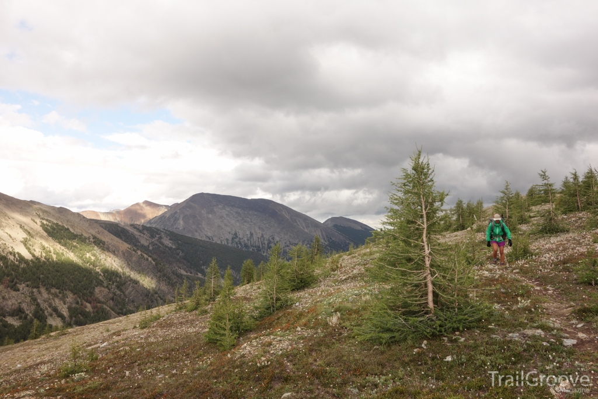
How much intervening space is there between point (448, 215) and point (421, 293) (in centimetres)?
381

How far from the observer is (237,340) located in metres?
20.3

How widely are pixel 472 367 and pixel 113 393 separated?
59.5 feet

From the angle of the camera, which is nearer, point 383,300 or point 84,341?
point 383,300

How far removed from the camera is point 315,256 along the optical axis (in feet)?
188

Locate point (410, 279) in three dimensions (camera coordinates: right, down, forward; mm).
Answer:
(5073, 3648, 11617)

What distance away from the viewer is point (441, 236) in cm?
1338

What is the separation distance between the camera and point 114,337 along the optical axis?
34062 mm

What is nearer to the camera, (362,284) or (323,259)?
(362,284)

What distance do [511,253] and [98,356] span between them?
37946 millimetres

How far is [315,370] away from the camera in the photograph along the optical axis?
462 inches

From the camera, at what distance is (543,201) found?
3089cm

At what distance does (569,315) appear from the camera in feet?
36.2

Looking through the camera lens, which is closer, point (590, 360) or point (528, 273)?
point (590, 360)

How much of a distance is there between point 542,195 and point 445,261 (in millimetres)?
29566

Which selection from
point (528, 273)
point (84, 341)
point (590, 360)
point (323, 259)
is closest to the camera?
point (590, 360)

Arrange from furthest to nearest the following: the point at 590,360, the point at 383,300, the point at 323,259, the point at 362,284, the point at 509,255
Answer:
the point at 323,259 → the point at 362,284 → the point at 509,255 → the point at 383,300 → the point at 590,360

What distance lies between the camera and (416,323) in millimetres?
11344

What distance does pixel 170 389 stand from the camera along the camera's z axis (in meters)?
13.5

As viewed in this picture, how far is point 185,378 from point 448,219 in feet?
55.0

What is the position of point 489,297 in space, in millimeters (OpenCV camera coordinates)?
(10761, 5521, 14422)

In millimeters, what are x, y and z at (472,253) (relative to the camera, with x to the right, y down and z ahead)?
(13519, 4240, 19891)

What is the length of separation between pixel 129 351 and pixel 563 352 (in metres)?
29.9
